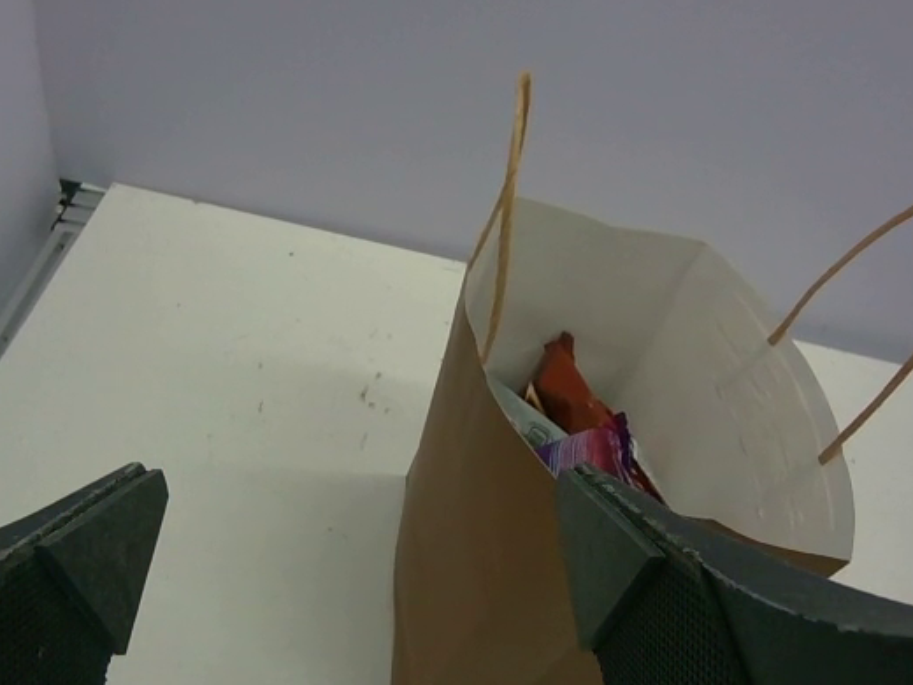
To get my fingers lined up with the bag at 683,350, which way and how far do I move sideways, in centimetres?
right by 18.1 cm

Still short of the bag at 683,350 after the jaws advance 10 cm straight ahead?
yes

